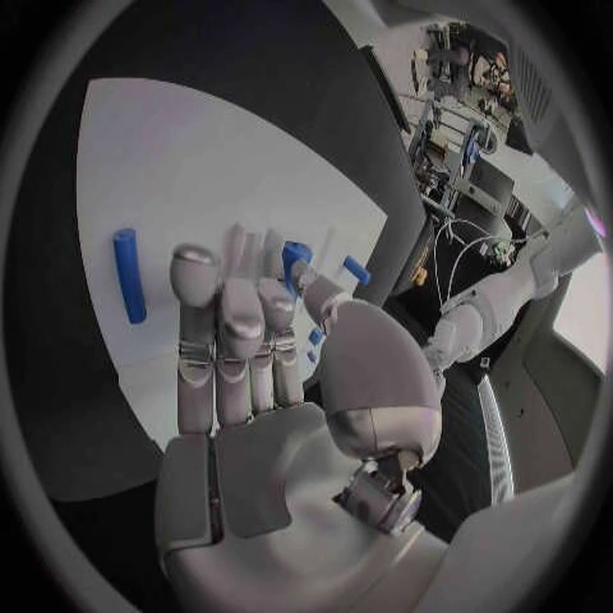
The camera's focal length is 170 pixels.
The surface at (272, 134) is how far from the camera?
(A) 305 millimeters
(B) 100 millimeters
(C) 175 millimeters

(B) 100 millimeters

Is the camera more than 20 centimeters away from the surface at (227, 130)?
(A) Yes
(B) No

(B) No

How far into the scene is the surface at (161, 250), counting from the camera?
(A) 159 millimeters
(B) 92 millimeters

(B) 92 millimeters

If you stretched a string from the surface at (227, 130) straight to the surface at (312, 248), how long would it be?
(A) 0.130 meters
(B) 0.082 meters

(A) 0.130 meters

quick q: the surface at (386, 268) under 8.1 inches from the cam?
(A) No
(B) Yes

(A) No

